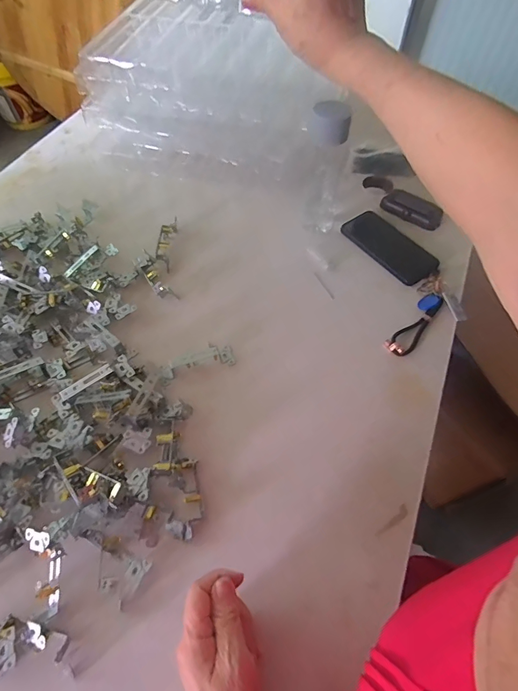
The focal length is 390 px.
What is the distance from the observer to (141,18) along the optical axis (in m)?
0.711

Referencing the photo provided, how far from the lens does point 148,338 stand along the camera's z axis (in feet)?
1.913

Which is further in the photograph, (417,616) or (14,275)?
(14,275)

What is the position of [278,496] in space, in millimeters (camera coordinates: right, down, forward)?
(22, 177, 461)

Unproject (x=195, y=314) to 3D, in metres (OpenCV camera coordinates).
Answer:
(-0.097, -0.048, 0.606)

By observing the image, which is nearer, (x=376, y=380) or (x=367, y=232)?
(x=376, y=380)

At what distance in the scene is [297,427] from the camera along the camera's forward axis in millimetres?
515

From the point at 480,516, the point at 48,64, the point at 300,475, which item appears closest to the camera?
the point at 300,475

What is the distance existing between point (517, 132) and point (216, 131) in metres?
0.510

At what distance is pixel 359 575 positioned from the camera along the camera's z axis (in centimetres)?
42.1

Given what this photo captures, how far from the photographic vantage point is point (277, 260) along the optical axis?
26.50 inches

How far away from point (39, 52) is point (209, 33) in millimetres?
1929

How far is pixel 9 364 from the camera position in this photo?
1.735 feet

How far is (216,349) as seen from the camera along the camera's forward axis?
552 millimetres

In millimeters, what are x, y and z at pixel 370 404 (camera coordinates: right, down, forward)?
(149, 79, 526)

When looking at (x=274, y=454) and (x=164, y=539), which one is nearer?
(x=164, y=539)

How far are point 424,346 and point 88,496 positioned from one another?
0.479 meters

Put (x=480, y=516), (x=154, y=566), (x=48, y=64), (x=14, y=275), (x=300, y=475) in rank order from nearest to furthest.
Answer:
(x=154, y=566), (x=300, y=475), (x=14, y=275), (x=480, y=516), (x=48, y=64)

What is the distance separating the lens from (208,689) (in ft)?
1.014

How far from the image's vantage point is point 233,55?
2.368 ft

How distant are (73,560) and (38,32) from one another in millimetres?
2494

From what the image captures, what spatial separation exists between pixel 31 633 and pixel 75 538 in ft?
0.282

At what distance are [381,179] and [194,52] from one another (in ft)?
1.411
